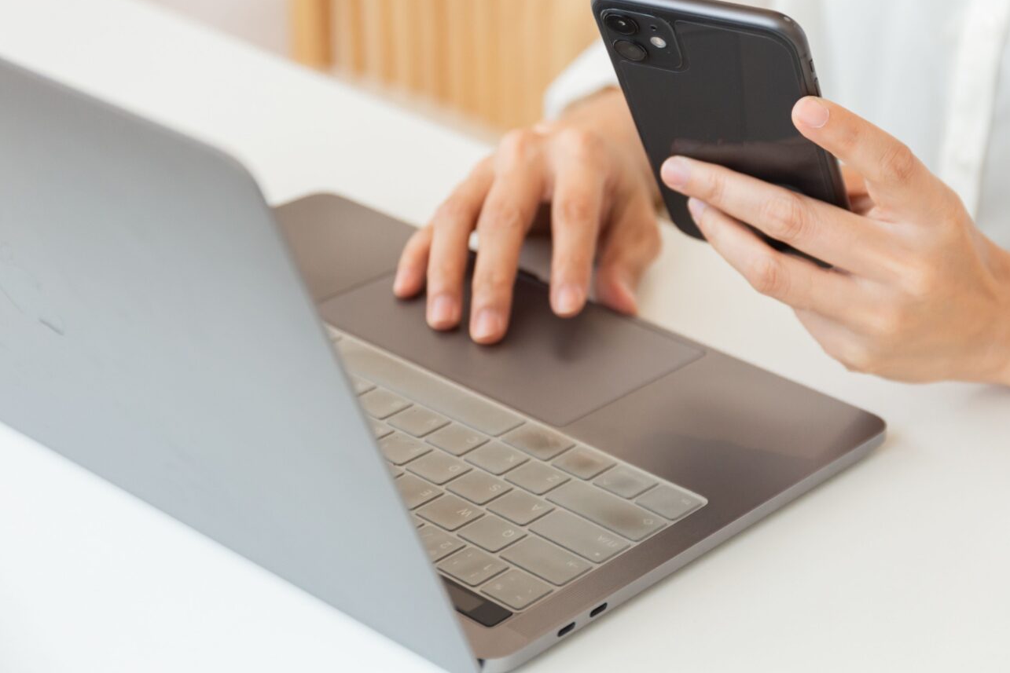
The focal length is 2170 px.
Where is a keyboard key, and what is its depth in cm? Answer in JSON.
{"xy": [427, 388], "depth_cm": 85.8}
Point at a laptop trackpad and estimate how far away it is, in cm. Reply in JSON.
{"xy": [526, 354], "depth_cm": 89.4}
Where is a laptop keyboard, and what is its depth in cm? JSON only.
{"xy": [501, 485], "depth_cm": 79.5}
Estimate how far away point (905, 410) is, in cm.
89.2
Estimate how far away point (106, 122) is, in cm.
64.1
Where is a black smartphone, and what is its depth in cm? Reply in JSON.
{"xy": [714, 89], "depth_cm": 82.8}
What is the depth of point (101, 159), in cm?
64.9
